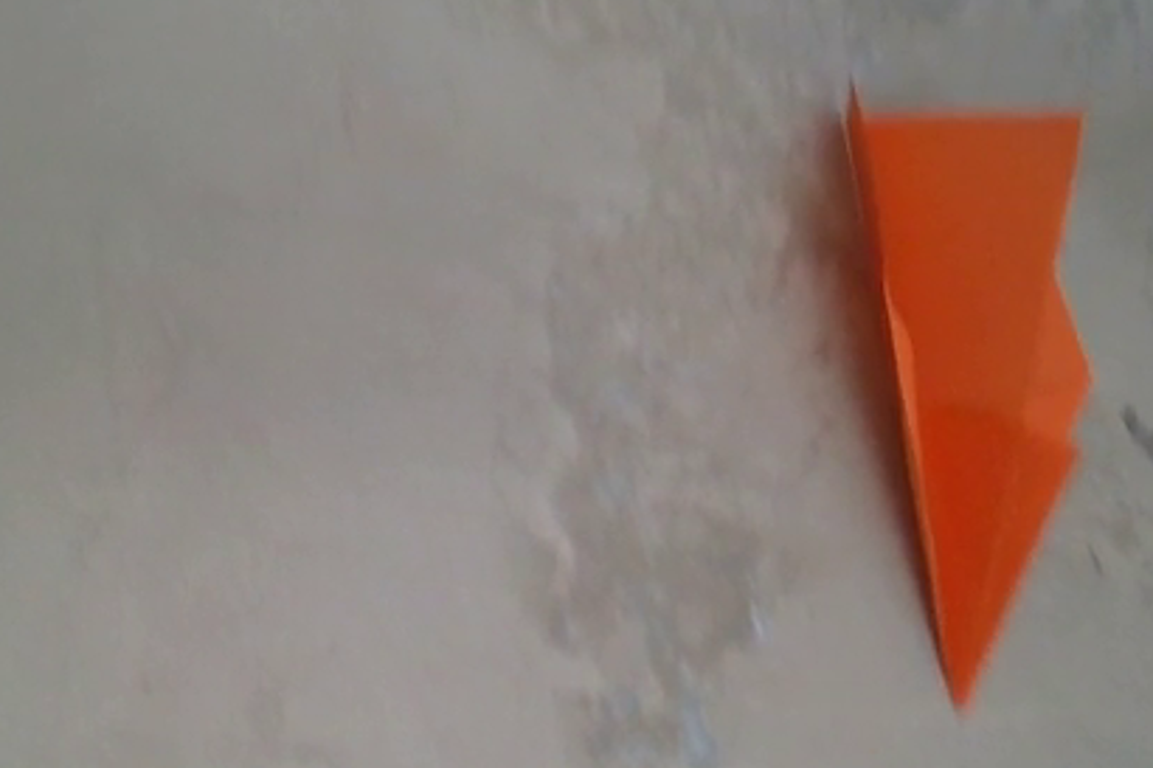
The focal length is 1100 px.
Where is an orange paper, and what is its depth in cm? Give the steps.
Location: (963, 192)
Edge pixels: (963, 117), (986, 657)
Size in the image = √((986 − 963)² + (657 − 117)²) = 540 px
Physical size ≈ 17.7 cm
Distance from the camera = focal length × physical size ÷ size in the image = 1100 × 17.7 ÷ 540 = 36.1 cm
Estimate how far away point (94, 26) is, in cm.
25.6
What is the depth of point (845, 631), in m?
0.341
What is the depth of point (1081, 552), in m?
0.412
